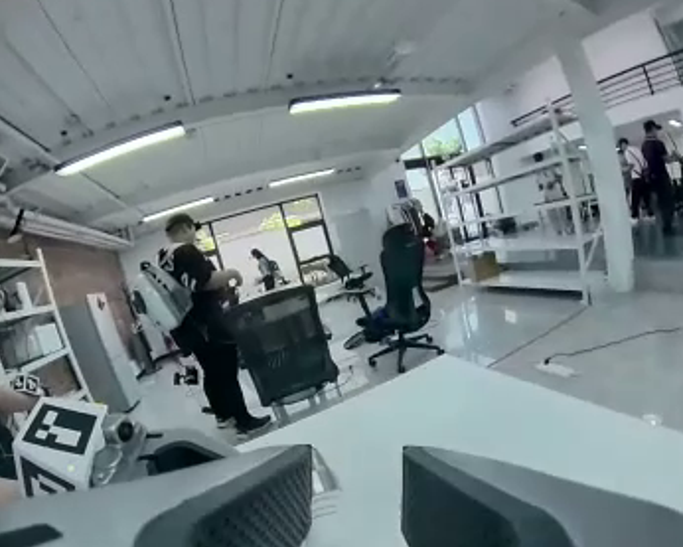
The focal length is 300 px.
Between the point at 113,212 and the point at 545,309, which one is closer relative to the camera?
the point at 545,309

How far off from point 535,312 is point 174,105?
12.992 ft

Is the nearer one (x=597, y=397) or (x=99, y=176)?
(x=597, y=397)

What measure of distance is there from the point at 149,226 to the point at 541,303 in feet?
18.944

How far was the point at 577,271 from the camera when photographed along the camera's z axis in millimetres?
2799

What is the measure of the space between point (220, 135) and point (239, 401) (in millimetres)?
2817

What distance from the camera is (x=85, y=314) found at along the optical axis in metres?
2.960

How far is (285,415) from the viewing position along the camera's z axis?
2.073 m

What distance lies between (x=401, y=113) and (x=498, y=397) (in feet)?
13.776

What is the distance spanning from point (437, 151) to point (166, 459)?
227.30 inches

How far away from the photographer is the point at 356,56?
248.9cm

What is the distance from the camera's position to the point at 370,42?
7.553ft

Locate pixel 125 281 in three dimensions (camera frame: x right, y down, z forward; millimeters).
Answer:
(-3773, 84, 4641)

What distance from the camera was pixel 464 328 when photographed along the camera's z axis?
2.729 m

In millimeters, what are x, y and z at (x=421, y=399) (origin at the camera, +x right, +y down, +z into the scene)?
(161, 256, 561)

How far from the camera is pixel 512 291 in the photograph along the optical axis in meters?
3.320

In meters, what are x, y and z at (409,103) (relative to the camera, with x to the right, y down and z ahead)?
(0.855, -2.218, 3.573)

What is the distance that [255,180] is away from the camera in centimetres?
449.2

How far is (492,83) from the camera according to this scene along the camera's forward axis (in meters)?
3.018

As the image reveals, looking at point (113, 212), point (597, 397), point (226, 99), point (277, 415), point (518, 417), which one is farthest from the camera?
point (113, 212)

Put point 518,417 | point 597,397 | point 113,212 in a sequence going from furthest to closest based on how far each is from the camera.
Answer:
point 113,212 > point 597,397 > point 518,417

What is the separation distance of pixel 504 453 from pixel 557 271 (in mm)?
3587

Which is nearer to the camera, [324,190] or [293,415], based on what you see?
[293,415]
